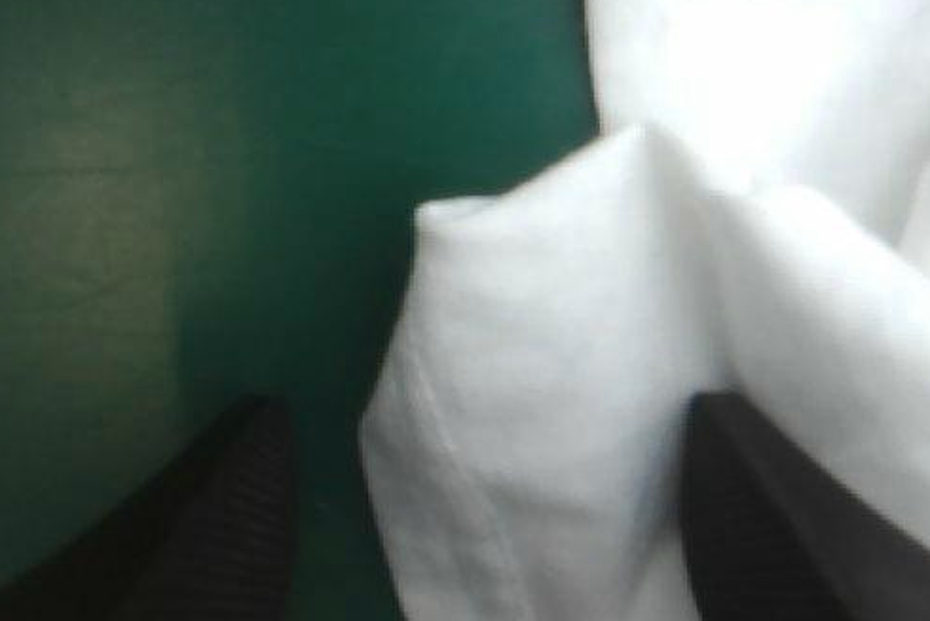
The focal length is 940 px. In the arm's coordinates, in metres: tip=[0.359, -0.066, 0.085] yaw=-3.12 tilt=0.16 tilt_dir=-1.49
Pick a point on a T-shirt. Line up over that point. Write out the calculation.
T-shirt: at (536, 319)
Going straight down, the gripper lands at: (502, 460)
Offset right in the picture ~ 0.004 m
Offset up in the picture ~ 0.021 m
Picture right, in the arm's axes = (cos(yaw), sin(yaw)) = (cos(-3.12), sin(-3.12)) = (-1.000, -0.022)
Picture up, in the arm's axes = (-sin(yaw), cos(yaw)) = (0.022, -1.000)
Move = offset right * picture right + offset up * picture up = 0.004 * (-1.000, -0.022) + 0.021 * (0.022, -1.000) = (-0.004, -0.021) m
Goal = tip + move = (0.359, -0.066) + (-0.004, -0.021) = (0.355, -0.087) m
Distance to move = sqrt((-0.004)**2 + (-0.021)**2) = 0.021 m
Lined up before moving (within 0.02 m)? 0.021 >= 0.02, so no
